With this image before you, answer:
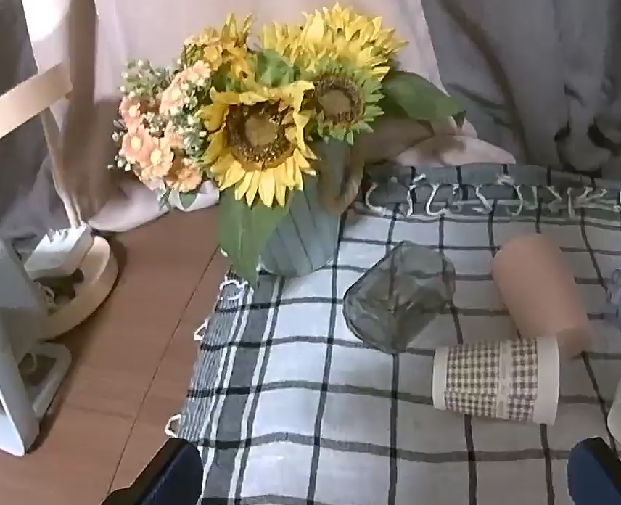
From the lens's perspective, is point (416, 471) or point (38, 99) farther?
point (38, 99)

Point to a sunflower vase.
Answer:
[289,228]

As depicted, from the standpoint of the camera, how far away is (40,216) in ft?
2.23

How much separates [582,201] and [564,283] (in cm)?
23.4

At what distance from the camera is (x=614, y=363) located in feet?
1.07

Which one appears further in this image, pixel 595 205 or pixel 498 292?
pixel 595 205

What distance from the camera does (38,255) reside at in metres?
0.53

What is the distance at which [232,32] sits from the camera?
36.8 cm

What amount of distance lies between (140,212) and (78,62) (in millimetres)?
253

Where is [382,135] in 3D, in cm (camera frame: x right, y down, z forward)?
(8.7, -14.9, 54.4)

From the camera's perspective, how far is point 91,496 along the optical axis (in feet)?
1.03

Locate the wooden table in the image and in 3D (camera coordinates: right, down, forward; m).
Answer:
(114, 388), at (-0.204, 0.129, 0.409)

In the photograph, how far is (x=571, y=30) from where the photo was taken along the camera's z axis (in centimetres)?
39.4

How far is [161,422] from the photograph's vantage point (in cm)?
36.9

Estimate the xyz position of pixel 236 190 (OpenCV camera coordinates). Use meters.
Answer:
(-0.058, -0.049, 0.345)

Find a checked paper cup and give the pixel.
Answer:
(495, 379)

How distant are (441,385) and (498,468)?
0.256 feet

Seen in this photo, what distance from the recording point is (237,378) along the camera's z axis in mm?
389

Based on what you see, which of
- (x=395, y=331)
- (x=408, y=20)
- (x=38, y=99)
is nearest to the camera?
(x=395, y=331)

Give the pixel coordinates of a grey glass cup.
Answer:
(397, 294)

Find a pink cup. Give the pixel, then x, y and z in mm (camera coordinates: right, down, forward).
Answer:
(539, 286), at (193, 26, 342)

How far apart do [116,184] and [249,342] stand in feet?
1.34
